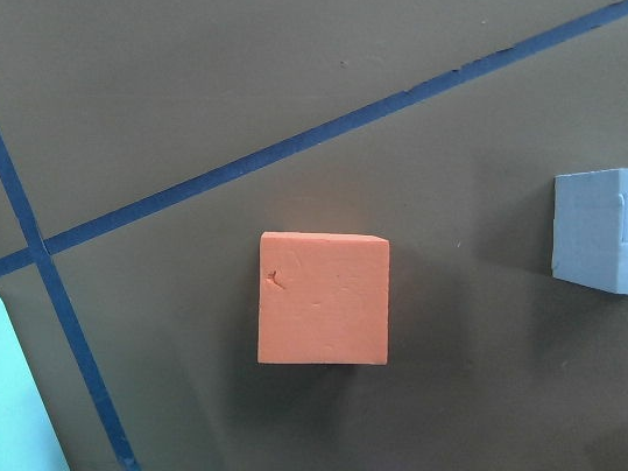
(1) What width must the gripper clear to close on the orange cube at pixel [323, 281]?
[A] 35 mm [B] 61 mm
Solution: B
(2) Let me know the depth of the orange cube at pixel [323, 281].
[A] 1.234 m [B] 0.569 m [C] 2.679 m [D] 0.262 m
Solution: D
